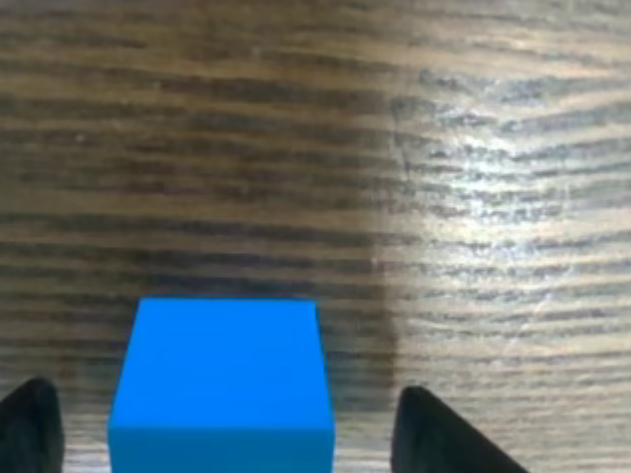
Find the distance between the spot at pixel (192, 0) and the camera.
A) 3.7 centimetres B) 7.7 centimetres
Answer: B) 7.7 centimetres
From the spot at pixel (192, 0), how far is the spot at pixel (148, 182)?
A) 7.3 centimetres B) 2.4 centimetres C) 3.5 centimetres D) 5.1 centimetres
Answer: B) 2.4 centimetres
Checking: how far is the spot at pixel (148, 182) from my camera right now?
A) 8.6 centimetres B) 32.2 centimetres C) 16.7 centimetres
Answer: A) 8.6 centimetres
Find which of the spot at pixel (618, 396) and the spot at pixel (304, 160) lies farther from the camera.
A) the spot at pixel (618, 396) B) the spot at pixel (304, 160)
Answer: A) the spot at pixel (618, 396)
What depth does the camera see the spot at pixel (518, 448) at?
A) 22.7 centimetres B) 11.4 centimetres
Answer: B) 11.4 centimetres
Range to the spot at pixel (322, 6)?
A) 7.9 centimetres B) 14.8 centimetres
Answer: A) 7.9 centimetres
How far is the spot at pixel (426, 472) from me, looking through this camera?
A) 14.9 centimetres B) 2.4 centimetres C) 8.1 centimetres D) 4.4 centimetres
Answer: C) 8.1 centimetres
